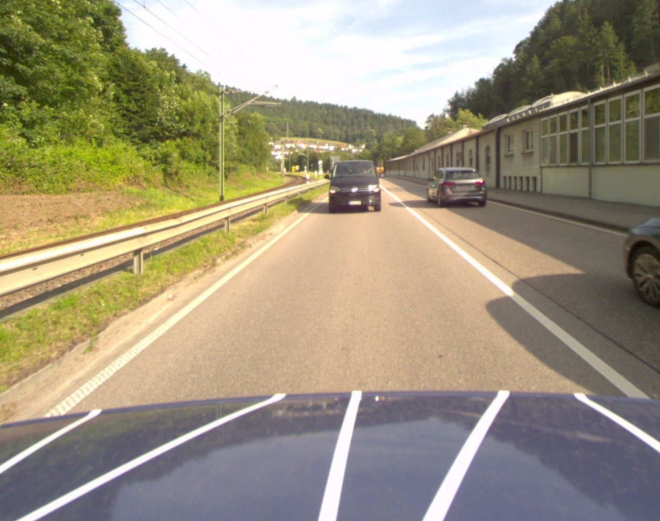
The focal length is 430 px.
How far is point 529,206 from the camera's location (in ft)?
47.5

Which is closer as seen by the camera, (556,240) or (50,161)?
(556,240)

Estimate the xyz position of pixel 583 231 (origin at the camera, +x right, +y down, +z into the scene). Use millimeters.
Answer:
(5969, -664, 9870)

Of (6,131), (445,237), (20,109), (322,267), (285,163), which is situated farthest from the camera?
(285,163)

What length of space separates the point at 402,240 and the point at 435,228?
211 centimetres

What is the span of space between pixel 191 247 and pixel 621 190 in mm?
14185

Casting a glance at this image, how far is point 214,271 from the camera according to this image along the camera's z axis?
757cm

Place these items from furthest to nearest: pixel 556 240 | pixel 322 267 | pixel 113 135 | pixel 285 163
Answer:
pixel 285 163 > pixel 113 135 > pixel 556 240 > pixel 322 267

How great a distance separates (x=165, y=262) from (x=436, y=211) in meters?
10.3

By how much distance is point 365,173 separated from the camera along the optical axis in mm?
16604

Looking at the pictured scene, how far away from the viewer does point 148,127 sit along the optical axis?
42233mm

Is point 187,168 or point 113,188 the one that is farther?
point 187,168

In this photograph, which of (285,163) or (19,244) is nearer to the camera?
(19,244)

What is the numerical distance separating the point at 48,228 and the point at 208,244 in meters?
10.4

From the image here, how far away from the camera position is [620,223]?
998 centimetres

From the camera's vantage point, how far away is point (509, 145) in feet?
85.9

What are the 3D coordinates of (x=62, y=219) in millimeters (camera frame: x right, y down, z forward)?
(-10182, -1693, 17376)

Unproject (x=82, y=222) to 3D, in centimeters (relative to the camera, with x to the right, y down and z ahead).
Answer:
(-974, -160, 1795)

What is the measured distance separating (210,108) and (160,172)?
14.9 metres

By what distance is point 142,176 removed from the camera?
29215mm

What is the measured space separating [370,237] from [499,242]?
10.1 feet

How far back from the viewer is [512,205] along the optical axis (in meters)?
15.9

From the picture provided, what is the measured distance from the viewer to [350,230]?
11994 mm
